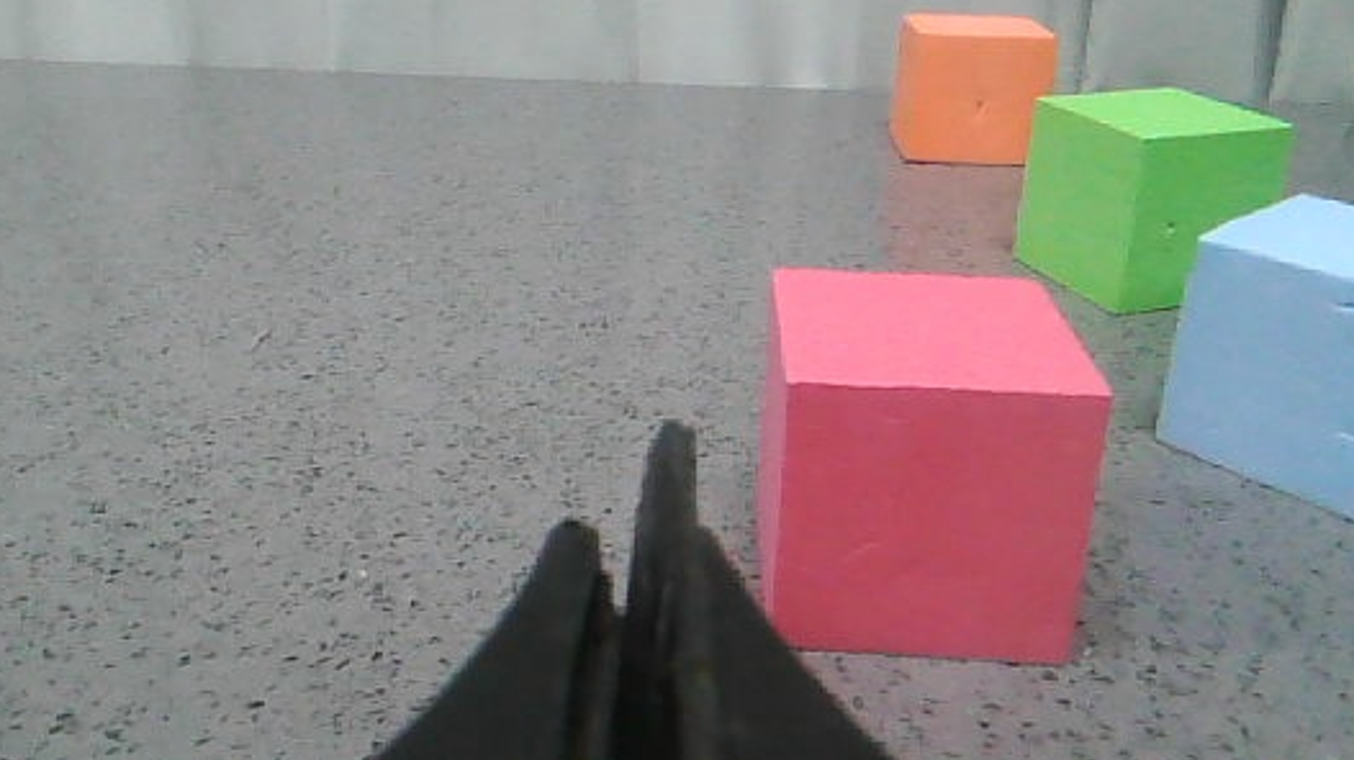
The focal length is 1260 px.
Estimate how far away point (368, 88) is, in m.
0.72
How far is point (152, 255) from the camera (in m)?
0.46
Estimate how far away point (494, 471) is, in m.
0.32
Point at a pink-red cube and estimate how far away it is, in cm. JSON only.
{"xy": [936, 409], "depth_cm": 23.4}
